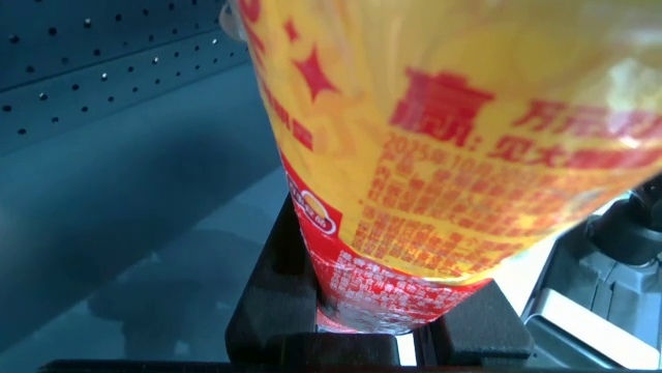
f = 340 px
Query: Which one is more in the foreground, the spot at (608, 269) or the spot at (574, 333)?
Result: the spot at (574, 333)
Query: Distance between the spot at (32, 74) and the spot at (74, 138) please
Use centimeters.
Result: approx. 5.6 centimetres
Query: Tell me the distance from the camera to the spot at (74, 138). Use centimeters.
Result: approx. 29.5 centimetres
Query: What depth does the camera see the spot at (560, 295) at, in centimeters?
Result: approx. 36.4 centimetres
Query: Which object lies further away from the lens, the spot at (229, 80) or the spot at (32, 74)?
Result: the spot at (229, 80)
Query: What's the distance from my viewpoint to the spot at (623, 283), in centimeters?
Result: approx. 38.7 centimetres
